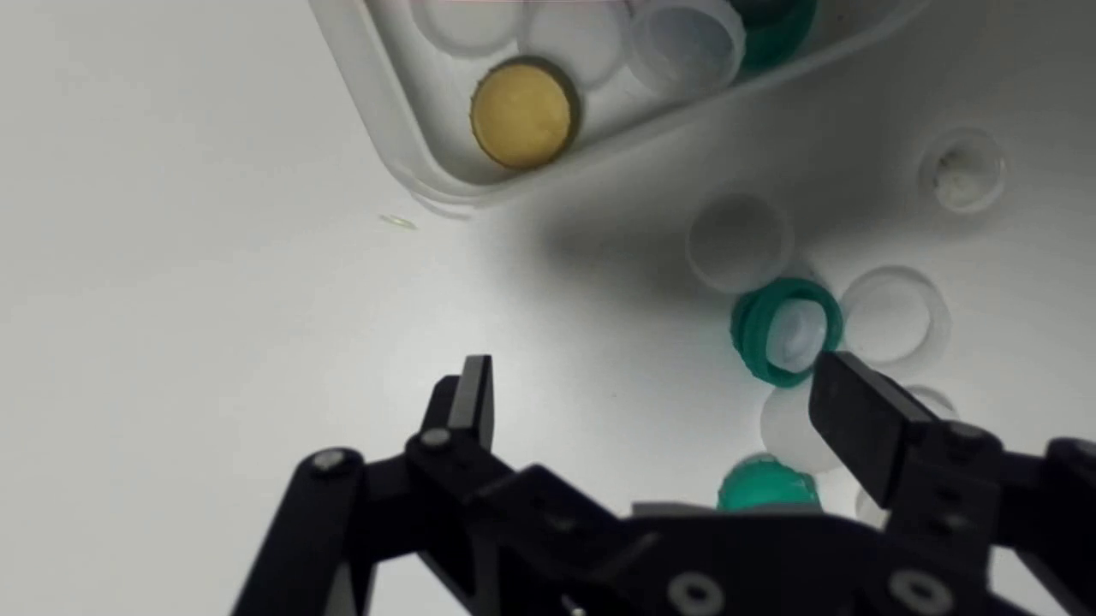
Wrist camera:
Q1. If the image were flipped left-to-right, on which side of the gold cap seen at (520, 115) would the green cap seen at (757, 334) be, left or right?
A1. left

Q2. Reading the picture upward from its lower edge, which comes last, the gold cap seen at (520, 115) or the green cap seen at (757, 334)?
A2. the gold cap

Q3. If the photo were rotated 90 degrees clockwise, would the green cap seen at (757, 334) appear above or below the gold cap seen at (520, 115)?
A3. below

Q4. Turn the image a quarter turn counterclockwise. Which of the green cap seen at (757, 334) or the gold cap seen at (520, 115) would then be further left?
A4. the gold cap

